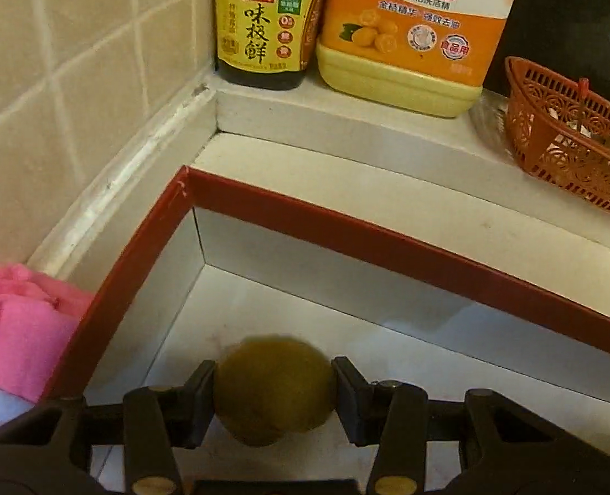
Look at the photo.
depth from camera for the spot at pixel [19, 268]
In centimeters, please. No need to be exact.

About 16 cm.

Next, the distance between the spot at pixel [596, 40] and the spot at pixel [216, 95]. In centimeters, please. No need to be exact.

About 37 cm.

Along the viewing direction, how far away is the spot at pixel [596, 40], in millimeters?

About 287 mm.

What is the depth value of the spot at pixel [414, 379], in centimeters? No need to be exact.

About 18 cm.

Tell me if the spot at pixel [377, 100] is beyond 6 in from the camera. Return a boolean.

True

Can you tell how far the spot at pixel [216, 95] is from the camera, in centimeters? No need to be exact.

About 33 cm.

